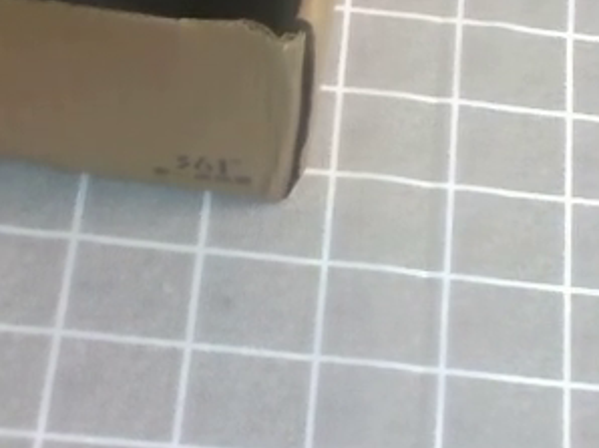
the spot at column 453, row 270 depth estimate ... 47.0 cm
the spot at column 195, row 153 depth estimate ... 44.0 cm
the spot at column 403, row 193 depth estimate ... 48.2 cm
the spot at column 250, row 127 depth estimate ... 41.1 cm
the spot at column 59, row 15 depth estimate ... 35.7 cm
